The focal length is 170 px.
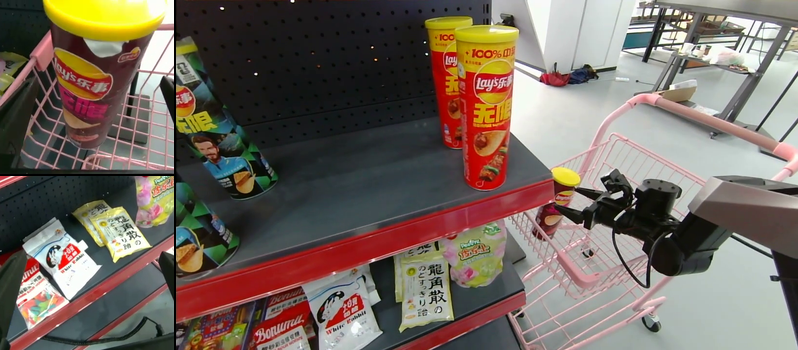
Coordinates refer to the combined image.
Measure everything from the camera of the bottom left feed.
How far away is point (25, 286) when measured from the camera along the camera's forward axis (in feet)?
1.573

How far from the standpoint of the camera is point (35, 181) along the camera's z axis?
503 millimetres

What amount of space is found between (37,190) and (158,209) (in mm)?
380

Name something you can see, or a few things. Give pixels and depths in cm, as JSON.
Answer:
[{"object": "pink-green pouch", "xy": [157, 193], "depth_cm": 51.9}, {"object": "white bag", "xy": [60, 257], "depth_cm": 51.4}, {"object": "yellow bag", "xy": [124, 229], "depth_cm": 57.4}]

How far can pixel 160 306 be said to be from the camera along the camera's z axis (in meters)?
0.966

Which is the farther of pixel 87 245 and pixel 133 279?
pixel 133 279

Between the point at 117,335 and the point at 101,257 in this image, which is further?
the point at 117,335

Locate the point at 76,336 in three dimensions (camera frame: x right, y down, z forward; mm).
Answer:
(-53, 351, 823)

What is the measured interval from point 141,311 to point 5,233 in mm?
781

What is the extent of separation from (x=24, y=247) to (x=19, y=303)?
166 millimetres

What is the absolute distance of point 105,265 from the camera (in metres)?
0.535

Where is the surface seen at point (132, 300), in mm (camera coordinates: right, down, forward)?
(235, 192, 900)

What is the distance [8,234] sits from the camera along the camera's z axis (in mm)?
559

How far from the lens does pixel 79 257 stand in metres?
0.520

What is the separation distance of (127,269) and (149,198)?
220 millimetres

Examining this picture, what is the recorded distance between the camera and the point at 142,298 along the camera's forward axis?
90.1 centimetres

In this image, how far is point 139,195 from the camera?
508mm

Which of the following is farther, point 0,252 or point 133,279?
point 133,279
